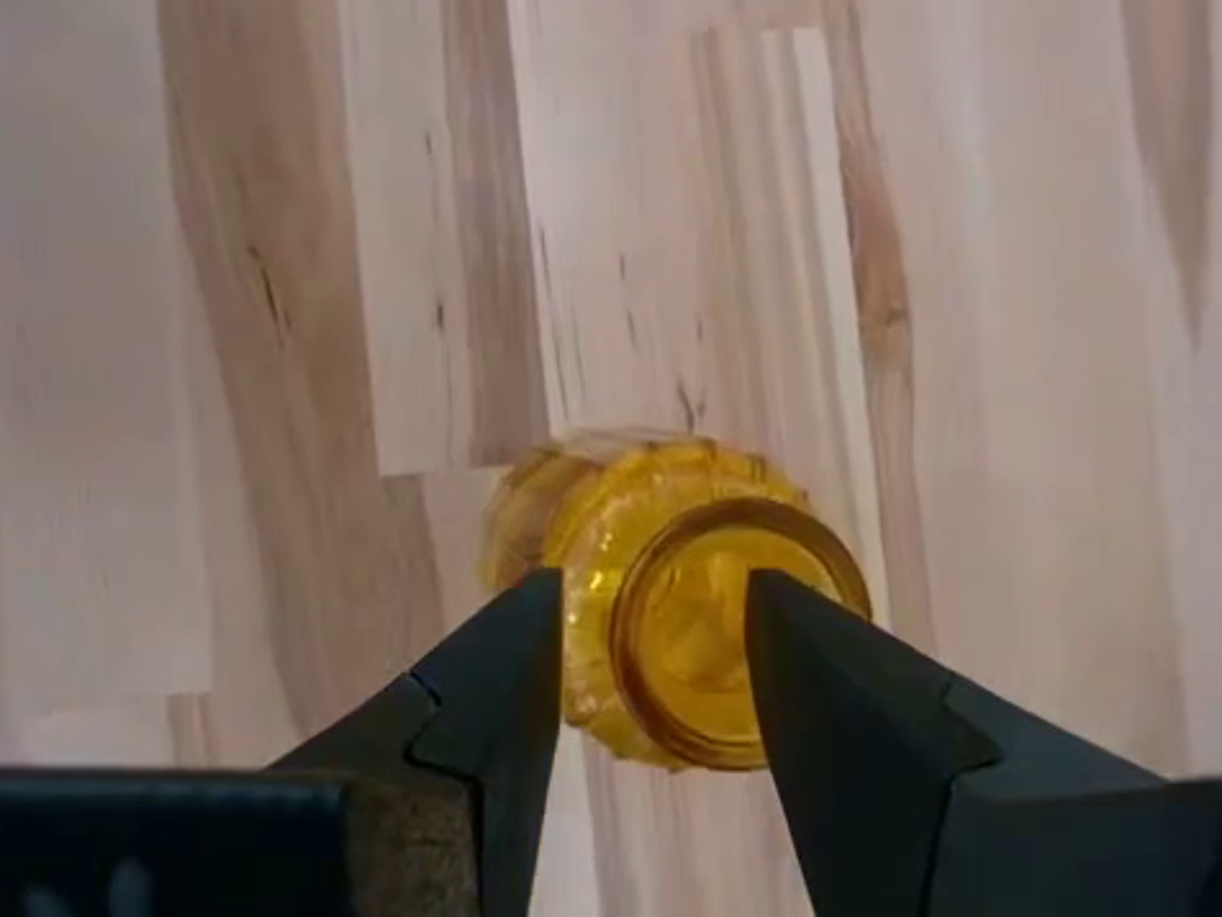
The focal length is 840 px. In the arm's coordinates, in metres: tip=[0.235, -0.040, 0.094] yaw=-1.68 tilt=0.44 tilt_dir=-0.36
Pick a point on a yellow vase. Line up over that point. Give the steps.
Yellow vase: at (650, 509)
Where the gripper would land: (666, 607)
Gap right in the image: about -0.001 m
Gap up in the image: about 0.013 m
Image right, in the arm's axes = (cos(yaw), sin(yaw)) = (cos(-1.68), sin(-1.68)) = (-0.109, -0.994)
Image up, in the arm's axes = (-sin(yaw), cos(yaw)) = (0.994, -0.109)
Move = gap right * image right + gap up * image up = -0.001 * (-0.109, -0.994) + 0.013 * (0.994, -0.109) = (0.013, 0.000) m
Goal = tip + move = (0.235, -0.040) + (0.013, 0.000) = (0.248, -0.040) m
Distance to move = sqrt(0.013^2 + 0.000^2) = 0.013 m
Lined up to begin with (within 0.02 m)? 0.013 < 0.02, so yes
